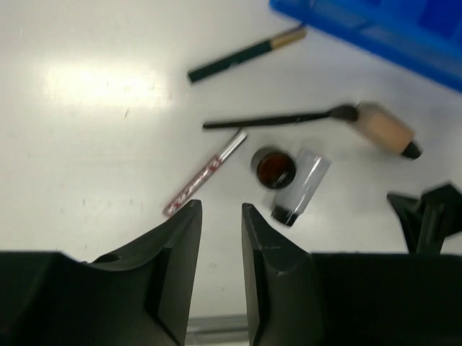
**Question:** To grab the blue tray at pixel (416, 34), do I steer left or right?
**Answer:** Right for the blue tray at pixel (416, 34).

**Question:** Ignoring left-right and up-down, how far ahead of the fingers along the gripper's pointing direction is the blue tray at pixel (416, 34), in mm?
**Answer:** 161 mm along the approach axis.

